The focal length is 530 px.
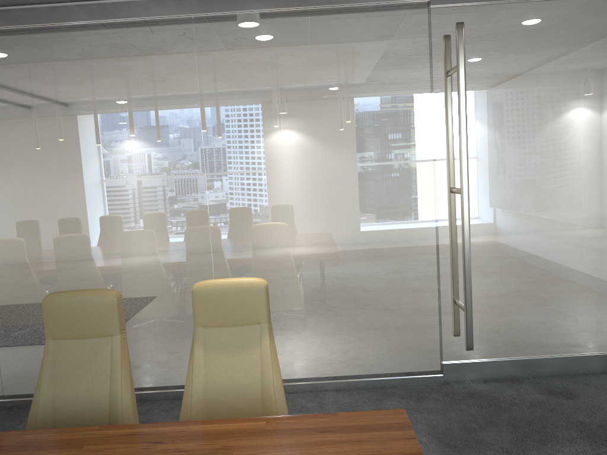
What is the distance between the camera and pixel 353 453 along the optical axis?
2.01 metres

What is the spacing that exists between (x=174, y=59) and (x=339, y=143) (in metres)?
1.58

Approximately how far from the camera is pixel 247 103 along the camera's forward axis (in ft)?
14.8

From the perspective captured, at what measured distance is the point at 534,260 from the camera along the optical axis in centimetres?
466

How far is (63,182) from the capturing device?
4578 millimetres

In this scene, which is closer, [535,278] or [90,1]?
[90,1]

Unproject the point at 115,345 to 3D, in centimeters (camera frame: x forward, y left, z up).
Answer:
(288, 103, -65)

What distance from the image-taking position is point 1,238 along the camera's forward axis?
182 inches

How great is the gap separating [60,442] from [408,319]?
315cm

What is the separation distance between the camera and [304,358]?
4734 millimetres

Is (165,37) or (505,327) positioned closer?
(165,37)

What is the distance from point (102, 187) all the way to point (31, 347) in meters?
1.60

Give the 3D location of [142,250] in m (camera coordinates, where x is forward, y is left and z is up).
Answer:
(4.64, 1.42, -0.21)

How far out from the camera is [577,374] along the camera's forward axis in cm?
475

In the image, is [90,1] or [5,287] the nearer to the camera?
[90,1]

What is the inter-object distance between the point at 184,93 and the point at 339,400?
2.96 metres

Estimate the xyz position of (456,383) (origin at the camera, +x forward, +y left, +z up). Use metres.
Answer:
(4.74, -1.38, -1.41)

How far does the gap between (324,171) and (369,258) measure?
85 centimetres

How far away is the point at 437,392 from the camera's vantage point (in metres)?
4.58

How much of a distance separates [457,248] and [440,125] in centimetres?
109

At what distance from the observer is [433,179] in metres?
4.56
